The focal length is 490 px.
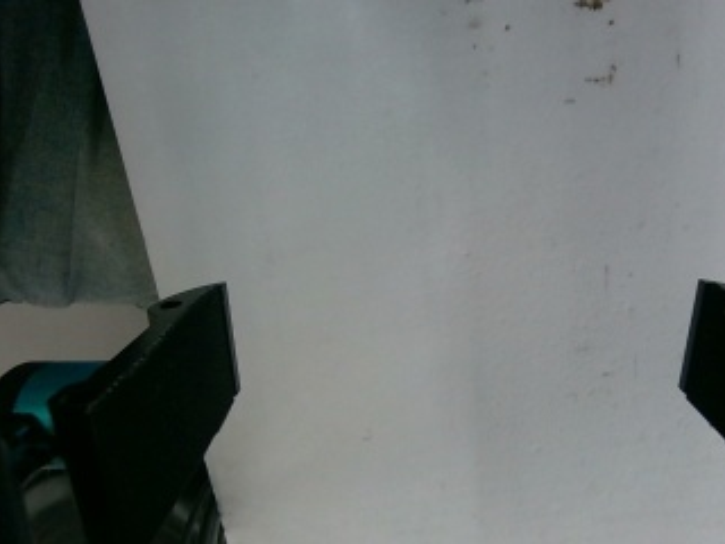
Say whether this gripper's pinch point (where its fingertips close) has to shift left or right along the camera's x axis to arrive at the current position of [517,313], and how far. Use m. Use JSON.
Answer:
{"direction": "right", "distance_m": 0.063}

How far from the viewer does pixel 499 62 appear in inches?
8.83

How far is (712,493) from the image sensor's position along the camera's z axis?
26.0 centimetres

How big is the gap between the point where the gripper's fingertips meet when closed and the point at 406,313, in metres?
0.149

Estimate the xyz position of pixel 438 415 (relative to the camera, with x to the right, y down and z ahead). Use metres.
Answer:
(0.042, 0.080, 0.271)

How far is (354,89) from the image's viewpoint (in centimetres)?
23.7

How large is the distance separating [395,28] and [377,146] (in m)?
0.054

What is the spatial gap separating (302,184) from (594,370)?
7.14 inches

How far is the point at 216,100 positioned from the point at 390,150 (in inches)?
3.50

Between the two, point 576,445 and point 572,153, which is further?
point 576,445

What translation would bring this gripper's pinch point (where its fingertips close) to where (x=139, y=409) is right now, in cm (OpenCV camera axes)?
(-4.9, 1.3, -4.0)

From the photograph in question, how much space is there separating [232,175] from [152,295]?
0.186m

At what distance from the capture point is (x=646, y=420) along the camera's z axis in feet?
0.839

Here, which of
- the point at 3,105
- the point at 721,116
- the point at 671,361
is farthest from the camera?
the point at 3,105

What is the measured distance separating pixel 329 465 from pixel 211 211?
15.7 cm

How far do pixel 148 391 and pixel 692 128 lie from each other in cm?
25.1

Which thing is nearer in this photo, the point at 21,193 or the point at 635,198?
the point at 635,198

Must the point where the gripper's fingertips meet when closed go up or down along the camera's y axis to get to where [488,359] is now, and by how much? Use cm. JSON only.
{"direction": "down", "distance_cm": 4.0}

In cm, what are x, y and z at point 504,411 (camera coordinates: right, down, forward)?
(7.8, 7.7, 26.5)

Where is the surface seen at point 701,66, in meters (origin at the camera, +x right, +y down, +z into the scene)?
(0.156, -0.095, 0.212)

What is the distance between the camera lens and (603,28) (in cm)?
21.5

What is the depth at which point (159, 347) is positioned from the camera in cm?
7.7

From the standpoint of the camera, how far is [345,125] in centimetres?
24.1

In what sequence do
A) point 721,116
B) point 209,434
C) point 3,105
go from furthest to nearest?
point 3,105
point 721,116
point 209,434

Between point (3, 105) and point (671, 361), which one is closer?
point (671, 361)

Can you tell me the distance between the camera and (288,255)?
26.1 cm

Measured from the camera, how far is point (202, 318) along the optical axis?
9.1cm
